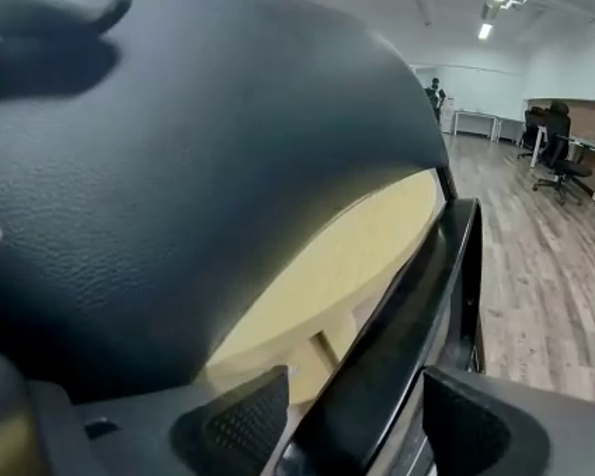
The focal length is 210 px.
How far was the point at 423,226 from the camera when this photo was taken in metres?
0.15

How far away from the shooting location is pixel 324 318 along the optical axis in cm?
11.3

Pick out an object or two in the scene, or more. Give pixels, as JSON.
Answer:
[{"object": "backrest", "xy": [177, 164]}]

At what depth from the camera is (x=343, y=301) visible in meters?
0.11

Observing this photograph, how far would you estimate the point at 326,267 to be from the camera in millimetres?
141
